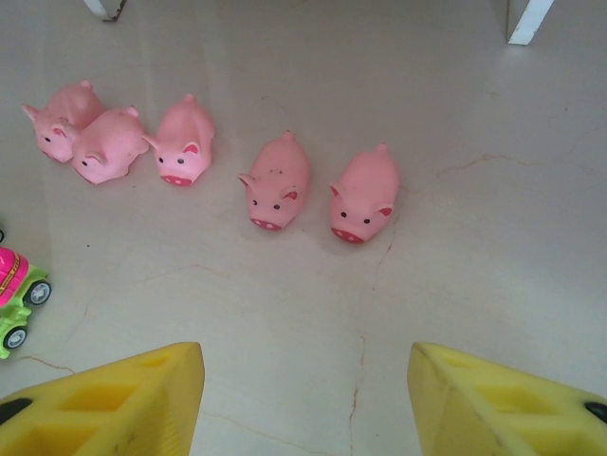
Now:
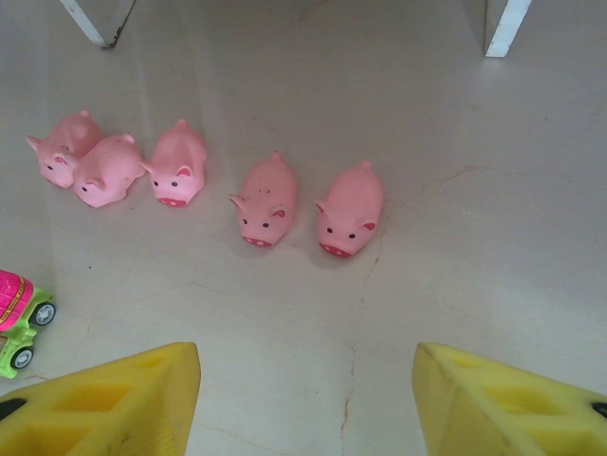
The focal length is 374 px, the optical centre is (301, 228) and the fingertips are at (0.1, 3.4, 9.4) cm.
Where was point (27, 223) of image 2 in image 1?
[21, 198]
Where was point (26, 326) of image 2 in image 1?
[20, 304]
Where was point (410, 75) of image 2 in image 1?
[427, 59]
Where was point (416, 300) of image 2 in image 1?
[429, 289]
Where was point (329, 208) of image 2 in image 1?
[344, 191]
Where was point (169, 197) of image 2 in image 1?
[174, 175]
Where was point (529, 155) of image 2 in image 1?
[548, 145]
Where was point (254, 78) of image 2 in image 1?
[265, 55]
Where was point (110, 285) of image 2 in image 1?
[109, 265]
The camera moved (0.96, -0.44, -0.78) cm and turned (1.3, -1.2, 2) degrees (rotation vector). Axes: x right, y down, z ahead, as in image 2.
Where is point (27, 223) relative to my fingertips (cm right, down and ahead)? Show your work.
In image 1: (21, 198)
Lens distortion: small
With the camera's turn undone = (21, 198) rotated by (-1.3, 1.2, -2) degrees = (33, 216)
Disparity in y = 216 - 223 = -7 px, too small to triangulate
Estimated depth: about 23.9 cm
Right of the camera: about -17.8 cm
Down from the camera: about -0.3 cm
From the fingertips = (right, down, depth) - fingertips = (-17.8, -0.3, 23.9) - (0.1, 3.4, 9.4) = (-17.9, -3.7, 14.5) cm
Between the fingers? no
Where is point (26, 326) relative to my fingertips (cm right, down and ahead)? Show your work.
In image 1: (20, 304)
Lens distortion: small
With the camera's turn undone = (20, 304) rotated by (-1.3, 1.2, -2) degrees = (34, 321)
Disparity in x = 34 - 26 = 8 px, too small to triangulate
Estimated depth: about 20.0 cm
Right of the camera: about -14.9 cm
Down from the camera: about 5.3 cm
From the fingertips = (right, down, depth) - fingertips = (-14.9, 5.3, 20.0) - (0.1, 3.4, 9.4) = (-15.0, 1.9, 10.6) cm
Between the fingers? no
